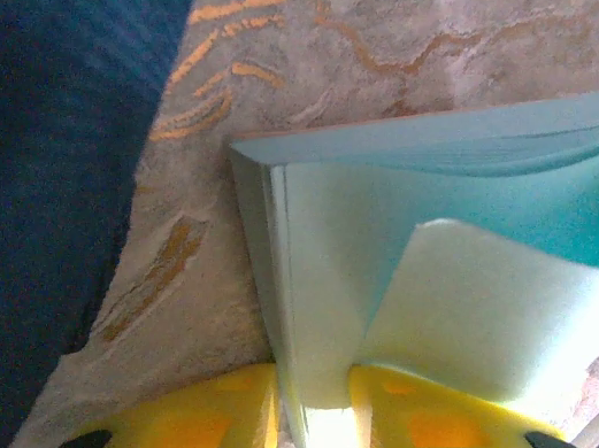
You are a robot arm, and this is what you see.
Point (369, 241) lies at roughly 8.0 centimetres from the camera.
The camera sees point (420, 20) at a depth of 8.0 centimetres.
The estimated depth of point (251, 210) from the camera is 7.2 centimetres.
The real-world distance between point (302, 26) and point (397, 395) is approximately 6.1 centimetres.
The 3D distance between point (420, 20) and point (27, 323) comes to 7.9 centimetres.
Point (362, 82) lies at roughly 7.9 centimetres from the camera.
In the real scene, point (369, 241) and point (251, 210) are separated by 2.2 centimetres, point to point.
